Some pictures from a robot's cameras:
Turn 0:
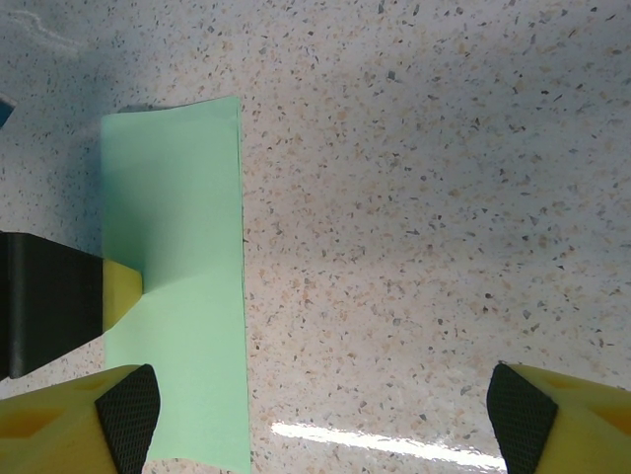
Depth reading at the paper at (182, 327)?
about 21.8 cm

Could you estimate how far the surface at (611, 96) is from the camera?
about 13.2 cm

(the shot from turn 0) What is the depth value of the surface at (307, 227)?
about 18.3 cm

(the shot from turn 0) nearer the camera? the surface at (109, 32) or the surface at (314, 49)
the surface at (314, 49)

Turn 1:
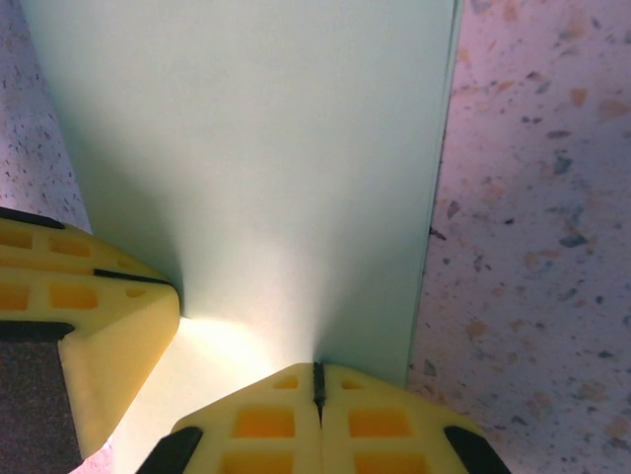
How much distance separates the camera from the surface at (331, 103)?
about 7.1 cm

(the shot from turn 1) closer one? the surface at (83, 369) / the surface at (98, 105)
the surface at (83, 369)

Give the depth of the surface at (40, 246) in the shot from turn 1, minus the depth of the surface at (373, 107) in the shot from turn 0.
-7.3 cm

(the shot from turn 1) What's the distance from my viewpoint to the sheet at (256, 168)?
about 8.4 cm

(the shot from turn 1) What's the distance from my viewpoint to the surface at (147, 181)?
about 10.4 cm

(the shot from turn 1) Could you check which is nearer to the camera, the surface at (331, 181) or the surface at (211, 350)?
the surface at (331, 181)

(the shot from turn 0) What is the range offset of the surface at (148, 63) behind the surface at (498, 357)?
about 8.8 cm

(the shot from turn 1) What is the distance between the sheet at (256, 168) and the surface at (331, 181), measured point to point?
about 1.8 cm

